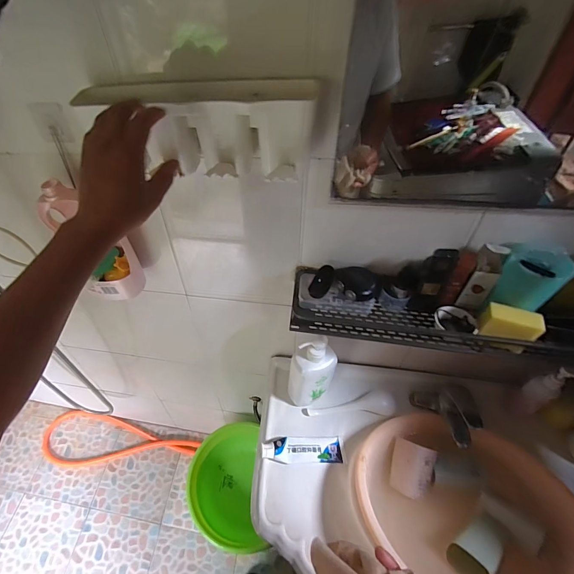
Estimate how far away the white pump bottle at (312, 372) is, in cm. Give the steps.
Endpoints: (318, 338), (306, 406)
Real size ~ 14.6 cm
Apparent size = sqrt((318 - 306)**2 + (406 - 338)**2) = 69 px
Focal length ~ 330 px
Distance = focal length * real size / apparent size = 330 * 14.6 / 69 = 69.8 cm
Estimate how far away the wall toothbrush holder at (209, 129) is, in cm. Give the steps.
Endpoints: (77, 123), (313, 123)
Real size ~ 30.7 cm
Apparent size = 313 - 77 = 236 px
Distance = focal length * real size / apparent size = 330 * 30.7 / 236 = 42.9 cm
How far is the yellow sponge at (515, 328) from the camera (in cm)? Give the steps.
Endpoints: (478, 318), (543, 333)
Real size ~ 10.2 cm
Apparent size = sqrt((543 - 478)**2 + (333 - 318)**2) = 67 px
Distance = focal length * real size / apparent size = 330 * 10.2 / 67 = 50.2 cm
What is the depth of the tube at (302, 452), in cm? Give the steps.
Endpoints: (261, 450), (341, 450)
Real size ~ 16.8 cm
Apparent size = 341 - 261 = 80 px
Distance = focal length * real size / apparent size = 330 * 16.8 / 80 = 69.3 cm
